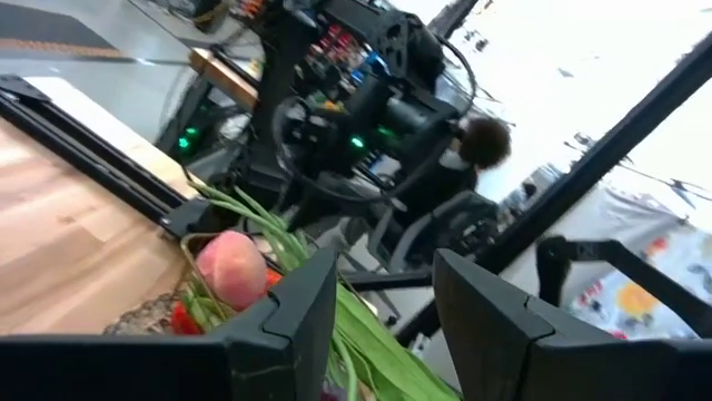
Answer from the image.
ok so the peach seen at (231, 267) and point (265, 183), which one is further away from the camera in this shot It would be point (265, 183).
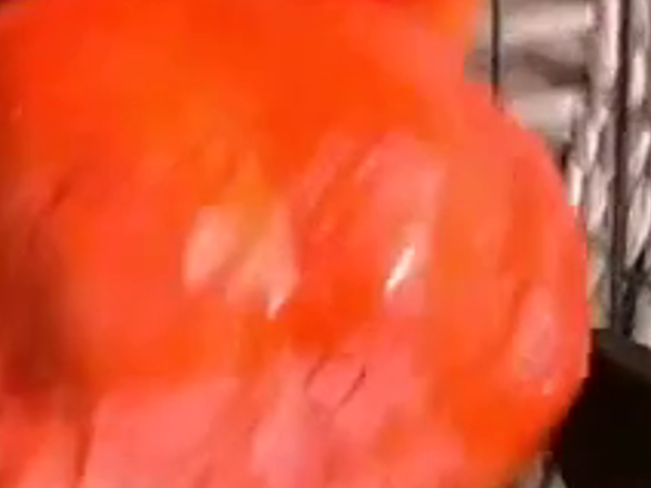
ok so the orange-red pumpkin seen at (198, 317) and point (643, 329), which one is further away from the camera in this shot It would be point (643, 329).
